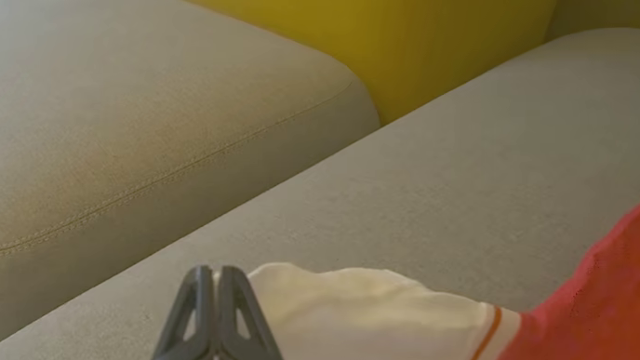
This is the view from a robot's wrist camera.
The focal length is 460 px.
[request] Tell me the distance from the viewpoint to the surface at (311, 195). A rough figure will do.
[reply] 37 centimeters
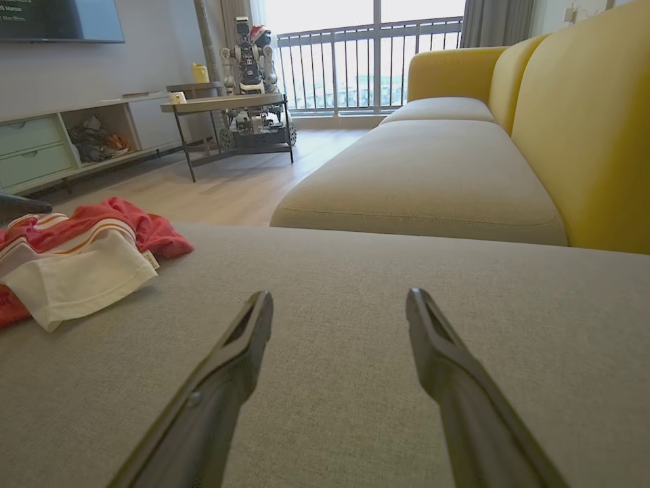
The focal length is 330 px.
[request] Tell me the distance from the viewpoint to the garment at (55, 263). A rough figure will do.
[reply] 31 centimeters
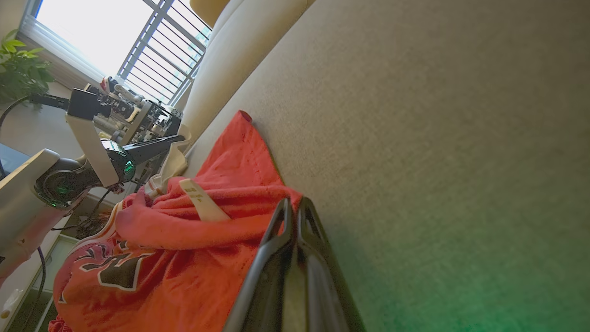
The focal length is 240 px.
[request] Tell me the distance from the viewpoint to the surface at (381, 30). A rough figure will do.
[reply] 15 centimeters
